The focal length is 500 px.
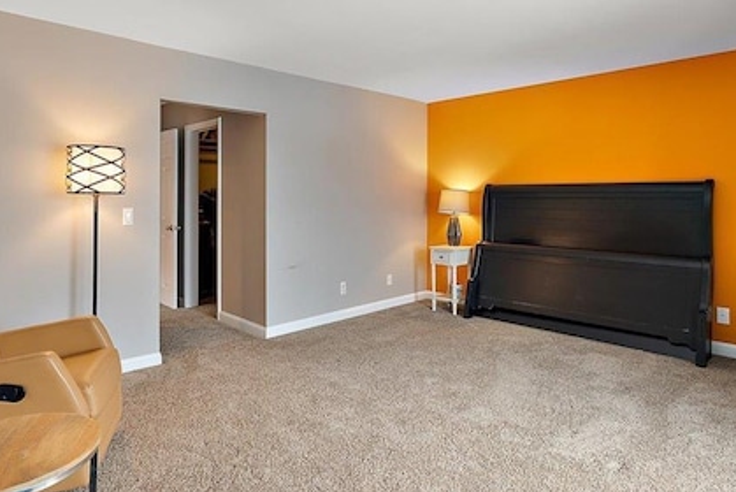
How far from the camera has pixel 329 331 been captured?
4558 millimetres

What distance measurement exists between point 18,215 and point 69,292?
1.88 feet

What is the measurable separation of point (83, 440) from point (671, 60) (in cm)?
455

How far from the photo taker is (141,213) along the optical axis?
3.60m

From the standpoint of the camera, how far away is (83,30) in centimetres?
320

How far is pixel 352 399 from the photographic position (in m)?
3.03

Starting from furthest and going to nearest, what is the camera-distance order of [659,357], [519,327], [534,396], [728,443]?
[519,327]
[659,357]
[534,396]
[728,443]

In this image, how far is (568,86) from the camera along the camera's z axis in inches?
178

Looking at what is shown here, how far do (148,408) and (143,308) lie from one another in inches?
37.2

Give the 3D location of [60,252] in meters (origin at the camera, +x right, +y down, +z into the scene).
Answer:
(-1.95, 0.03, 3.26)

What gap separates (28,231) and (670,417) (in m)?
3.85

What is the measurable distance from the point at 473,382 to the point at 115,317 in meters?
2.44

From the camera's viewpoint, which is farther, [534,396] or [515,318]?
[515,318]

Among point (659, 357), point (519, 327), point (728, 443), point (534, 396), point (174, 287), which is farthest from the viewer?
point (174, 287)

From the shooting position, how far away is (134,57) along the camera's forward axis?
3.44 metres

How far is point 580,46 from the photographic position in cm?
353

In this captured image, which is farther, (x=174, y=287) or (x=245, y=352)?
(x=174, y=287)

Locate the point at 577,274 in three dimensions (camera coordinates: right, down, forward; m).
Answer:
(1.80, 0.23, 4.32)

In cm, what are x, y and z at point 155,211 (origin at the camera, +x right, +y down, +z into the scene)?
(-153, -26, 366)

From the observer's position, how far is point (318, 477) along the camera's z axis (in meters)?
2.21

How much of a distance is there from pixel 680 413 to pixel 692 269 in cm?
137

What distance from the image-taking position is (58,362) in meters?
1.95

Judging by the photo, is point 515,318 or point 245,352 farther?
point 515,318
